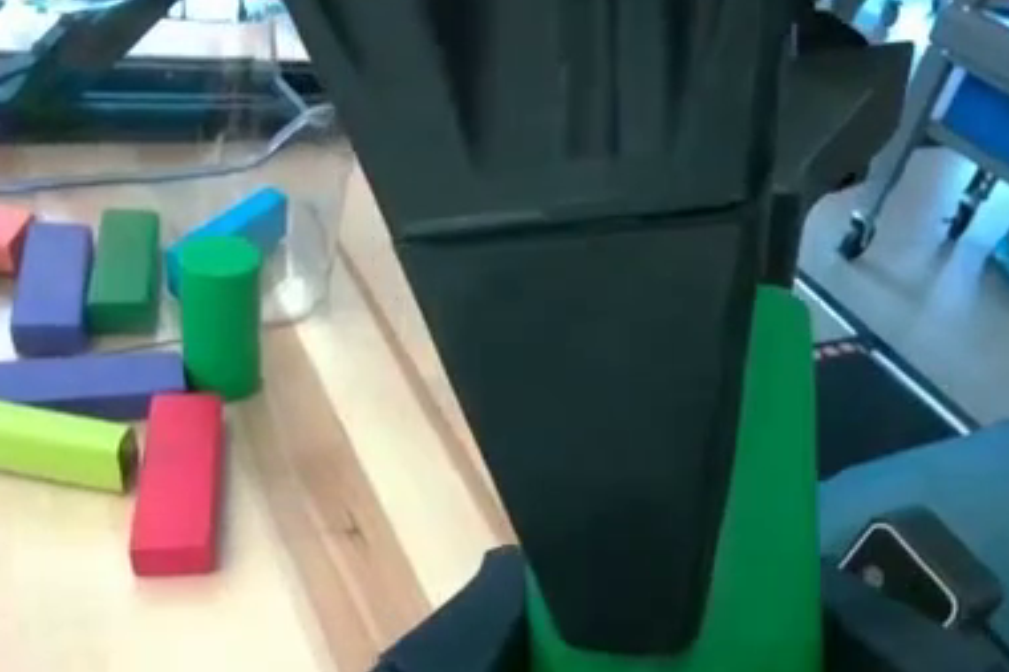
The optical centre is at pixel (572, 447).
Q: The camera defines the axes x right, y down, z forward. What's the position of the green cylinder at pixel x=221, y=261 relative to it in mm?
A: (-130, -68, 317)
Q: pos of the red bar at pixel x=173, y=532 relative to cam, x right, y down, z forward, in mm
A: (-129, 28, 277)
